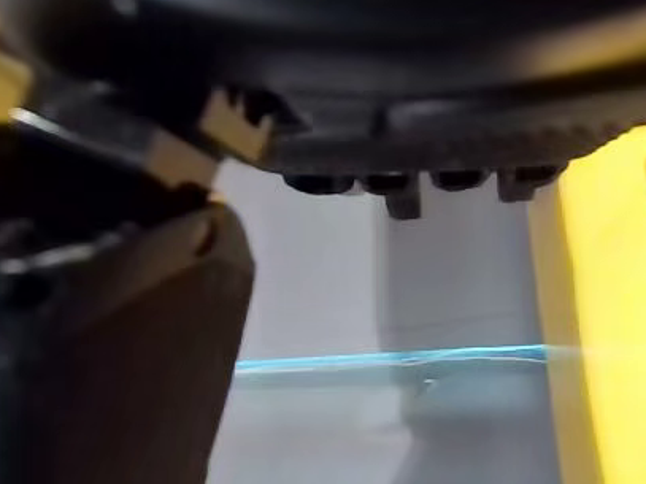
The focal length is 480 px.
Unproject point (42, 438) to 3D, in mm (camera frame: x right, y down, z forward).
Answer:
(-26, 18, 46)

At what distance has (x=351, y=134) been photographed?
6.6 centimetres

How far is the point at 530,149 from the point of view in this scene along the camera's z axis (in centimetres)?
6.7

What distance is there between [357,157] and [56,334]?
0.148 feet

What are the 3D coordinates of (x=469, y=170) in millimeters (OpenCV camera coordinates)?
(24, -11, 76)

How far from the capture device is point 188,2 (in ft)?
0.17

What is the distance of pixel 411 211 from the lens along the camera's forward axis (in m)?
0.13

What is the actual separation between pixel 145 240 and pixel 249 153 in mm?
21

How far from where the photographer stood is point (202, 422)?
70 mm

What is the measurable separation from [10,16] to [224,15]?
0.080 ft

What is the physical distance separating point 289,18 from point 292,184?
40 mm

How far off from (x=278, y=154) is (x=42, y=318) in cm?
3.8

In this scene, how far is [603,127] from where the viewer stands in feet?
0.20

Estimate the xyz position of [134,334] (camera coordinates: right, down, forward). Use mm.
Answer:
(-20, 10, 53)

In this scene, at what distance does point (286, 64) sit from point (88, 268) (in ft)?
0.09

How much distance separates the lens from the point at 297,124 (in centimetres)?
6.4

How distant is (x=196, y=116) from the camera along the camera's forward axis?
59 millimetres

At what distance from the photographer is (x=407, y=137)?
0.215ft
